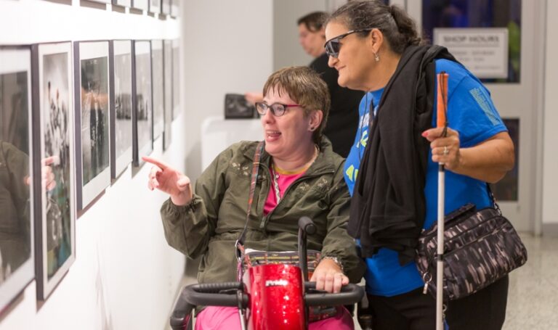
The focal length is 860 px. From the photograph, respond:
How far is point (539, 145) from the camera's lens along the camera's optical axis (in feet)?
25.2

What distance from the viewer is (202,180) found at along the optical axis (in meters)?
3.04

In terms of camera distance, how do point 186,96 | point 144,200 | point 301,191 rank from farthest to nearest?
point 186,96, point 144,200, point 301,191

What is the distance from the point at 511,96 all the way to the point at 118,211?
549cm

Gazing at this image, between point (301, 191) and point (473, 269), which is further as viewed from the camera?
point (301, 191)

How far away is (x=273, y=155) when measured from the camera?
305cm

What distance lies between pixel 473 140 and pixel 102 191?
1.15 m

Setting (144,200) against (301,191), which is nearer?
(301,191)

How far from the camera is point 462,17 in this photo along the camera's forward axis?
7.87 meters

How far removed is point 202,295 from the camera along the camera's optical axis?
2240mm

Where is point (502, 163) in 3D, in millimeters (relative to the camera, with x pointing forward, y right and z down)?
(2314, 598, -4)

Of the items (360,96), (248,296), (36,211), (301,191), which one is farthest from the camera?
(360,96)

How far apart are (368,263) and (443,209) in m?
0.49

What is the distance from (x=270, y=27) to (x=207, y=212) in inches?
156

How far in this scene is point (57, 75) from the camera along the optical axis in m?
2.00

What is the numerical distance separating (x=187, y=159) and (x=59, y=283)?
15.7 ft

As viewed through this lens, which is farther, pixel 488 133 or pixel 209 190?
pixel 209 190

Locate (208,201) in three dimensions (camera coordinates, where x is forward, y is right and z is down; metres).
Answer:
(3.01, -0.24, 0.13)

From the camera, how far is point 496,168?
2.32 m

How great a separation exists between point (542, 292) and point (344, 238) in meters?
3.54

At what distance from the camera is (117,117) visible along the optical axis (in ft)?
9.84

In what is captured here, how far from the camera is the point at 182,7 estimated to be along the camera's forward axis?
6516 millimetres

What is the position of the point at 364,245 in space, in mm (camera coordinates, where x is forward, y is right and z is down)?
(2486, 246, 232)
